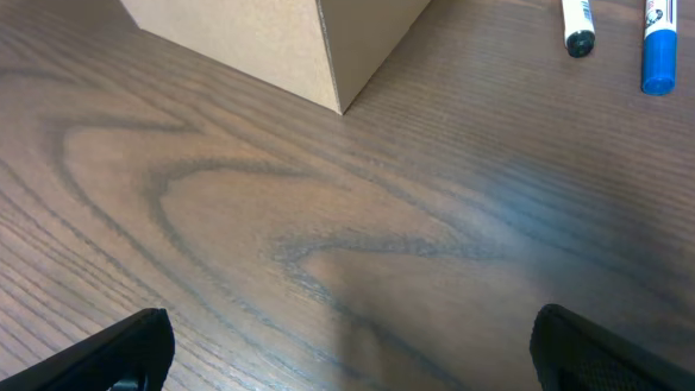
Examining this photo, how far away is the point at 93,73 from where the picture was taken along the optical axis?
28.3cm

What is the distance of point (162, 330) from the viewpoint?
93mm

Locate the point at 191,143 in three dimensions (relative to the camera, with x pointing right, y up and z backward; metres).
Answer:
(-0.098, 0.033, -0.241)

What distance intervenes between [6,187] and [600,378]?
0.315 meters

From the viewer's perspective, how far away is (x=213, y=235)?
20.9 cm

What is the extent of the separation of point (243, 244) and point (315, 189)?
49mm

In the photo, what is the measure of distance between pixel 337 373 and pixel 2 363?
0.167 m

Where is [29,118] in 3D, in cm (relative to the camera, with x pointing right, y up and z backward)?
(-22.4, 5.4, -26.8)

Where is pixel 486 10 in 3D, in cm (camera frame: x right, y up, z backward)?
(9.7, 13.0, -26.7)

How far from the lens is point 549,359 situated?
0.086 metres

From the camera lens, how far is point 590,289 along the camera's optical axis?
174 millimetres

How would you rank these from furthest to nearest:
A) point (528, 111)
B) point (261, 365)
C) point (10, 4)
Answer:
point (10, 4) → point (528, 111) → point (261, 365)

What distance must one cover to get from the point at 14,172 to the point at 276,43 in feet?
0.632

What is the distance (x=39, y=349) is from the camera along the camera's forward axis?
0.190 m

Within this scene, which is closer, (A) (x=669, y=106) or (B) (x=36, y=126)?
(A) (x=669, y=106)

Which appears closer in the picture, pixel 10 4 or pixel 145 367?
pixel 145 367

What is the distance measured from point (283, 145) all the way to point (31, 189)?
0.161 m

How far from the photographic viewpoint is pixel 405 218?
0.201 meters

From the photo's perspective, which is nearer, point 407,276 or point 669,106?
point 407,276

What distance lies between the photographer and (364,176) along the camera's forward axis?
21.5cm

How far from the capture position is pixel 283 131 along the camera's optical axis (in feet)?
0.776

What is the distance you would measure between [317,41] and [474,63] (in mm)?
112

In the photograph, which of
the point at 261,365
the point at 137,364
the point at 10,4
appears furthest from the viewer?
the point at 10,4
